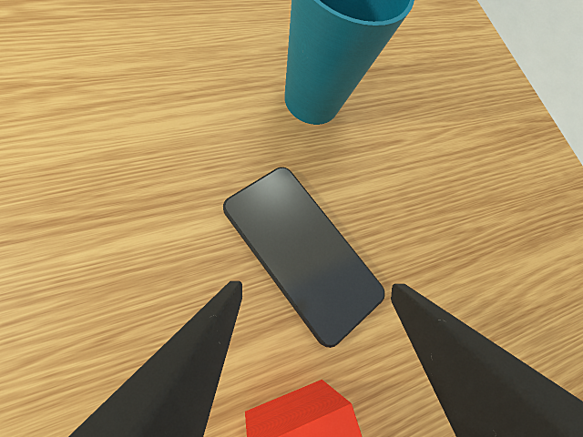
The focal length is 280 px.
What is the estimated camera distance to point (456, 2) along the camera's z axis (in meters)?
0.378

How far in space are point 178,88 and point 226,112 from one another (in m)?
0.048

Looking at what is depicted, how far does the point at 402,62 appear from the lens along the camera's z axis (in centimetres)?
32.2

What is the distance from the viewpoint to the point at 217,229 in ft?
0.731

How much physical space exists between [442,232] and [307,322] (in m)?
0.154

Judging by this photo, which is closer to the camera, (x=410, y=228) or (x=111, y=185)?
(x=111, y=185)

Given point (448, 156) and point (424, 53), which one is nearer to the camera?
point (448, 156)

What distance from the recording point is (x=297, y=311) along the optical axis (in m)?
0.209

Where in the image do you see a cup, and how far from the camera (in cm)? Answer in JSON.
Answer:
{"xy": [334, 51], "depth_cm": 18.5}

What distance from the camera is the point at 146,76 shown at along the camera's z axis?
0.254 m

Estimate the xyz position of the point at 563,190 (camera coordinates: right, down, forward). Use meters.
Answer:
(0.298, -0.030, 0.306)

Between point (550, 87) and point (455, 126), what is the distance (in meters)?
1.857

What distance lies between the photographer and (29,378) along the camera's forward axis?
173mm

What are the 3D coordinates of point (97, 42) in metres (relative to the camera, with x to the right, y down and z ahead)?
(-0.178, -0.161, 0.256)

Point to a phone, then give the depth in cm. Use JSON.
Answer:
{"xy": [304, 255], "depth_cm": 22.1}

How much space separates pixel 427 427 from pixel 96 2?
0.469m

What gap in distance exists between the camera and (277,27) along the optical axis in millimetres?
303

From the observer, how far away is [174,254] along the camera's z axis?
21.1cm

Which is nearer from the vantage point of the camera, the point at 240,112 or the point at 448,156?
the point at 240,112
